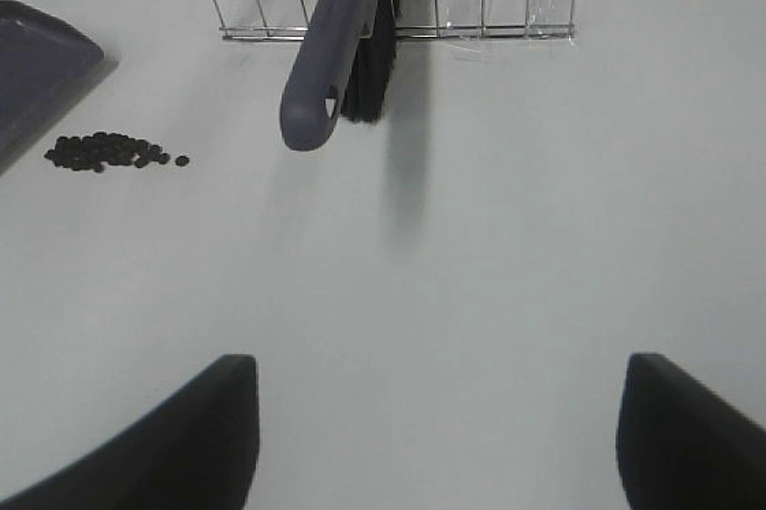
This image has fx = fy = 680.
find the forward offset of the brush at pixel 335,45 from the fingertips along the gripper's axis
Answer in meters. 0.292
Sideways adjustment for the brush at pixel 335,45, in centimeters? 5.1 left
